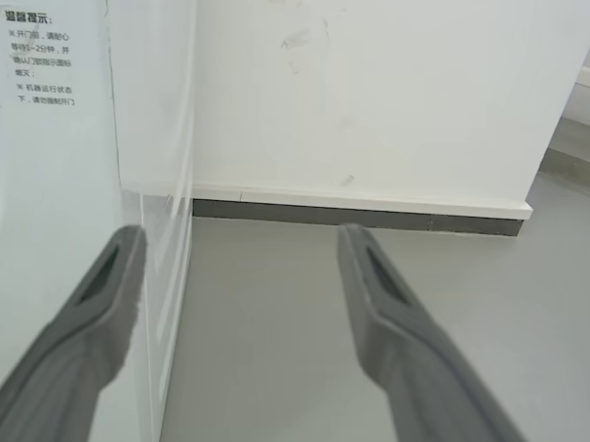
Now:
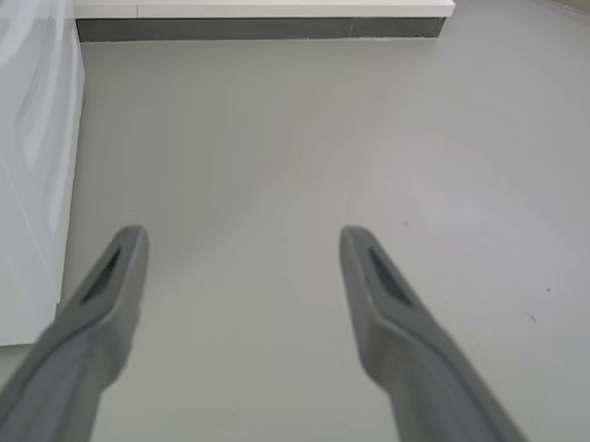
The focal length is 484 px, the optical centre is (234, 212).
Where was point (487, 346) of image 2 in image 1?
out of view
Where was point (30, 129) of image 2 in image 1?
[161, 304]
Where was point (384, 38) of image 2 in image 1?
[464, 233]
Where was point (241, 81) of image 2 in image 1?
[328, 263]
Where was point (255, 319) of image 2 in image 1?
out of view
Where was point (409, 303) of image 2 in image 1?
on the gripper
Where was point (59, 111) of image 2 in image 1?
[175, 283]
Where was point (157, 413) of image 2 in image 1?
out of view
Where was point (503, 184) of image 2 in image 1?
out of view
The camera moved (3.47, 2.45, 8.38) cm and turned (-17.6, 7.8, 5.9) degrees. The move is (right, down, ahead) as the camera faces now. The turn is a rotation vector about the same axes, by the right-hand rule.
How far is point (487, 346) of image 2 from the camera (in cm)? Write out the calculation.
Same point in image 1: out of view, so can't triangulate
Depth by eye: about 53.3 cm
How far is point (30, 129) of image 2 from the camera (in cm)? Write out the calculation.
Same point in image 1: (161, 304)
Lens distortion: small
Corrected for the turn = (161, 304) rotated by (17.6, -7.8, -5.9) degrees = (95, 165)
Disparity in x = 95 - 30 = 65 px
Pixels from centre = 95 - 234 = -139 px
Depth = (focal length * move right - pixels from centre * move ahead) / disparity = (484 * 3.47 - (-139) * 8.38) / 65 = (1679.48 - (-1164.82)) / 65 = 2844.3 / 65 = 43.8 cm
